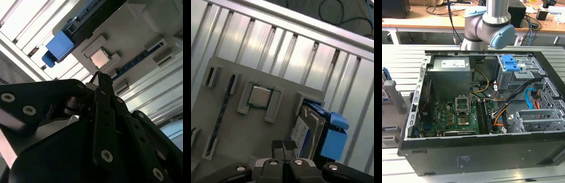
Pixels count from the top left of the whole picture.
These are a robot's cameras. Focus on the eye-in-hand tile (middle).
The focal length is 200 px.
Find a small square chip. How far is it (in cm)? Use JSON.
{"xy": [259, 96], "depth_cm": 32.9}
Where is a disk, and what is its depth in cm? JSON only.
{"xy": [304, 129], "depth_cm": 25.0}
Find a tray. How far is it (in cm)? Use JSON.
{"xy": [237, 140], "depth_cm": 33.5}
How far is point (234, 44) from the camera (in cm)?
34.9
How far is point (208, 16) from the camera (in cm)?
34.8
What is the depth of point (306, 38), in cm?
35.1
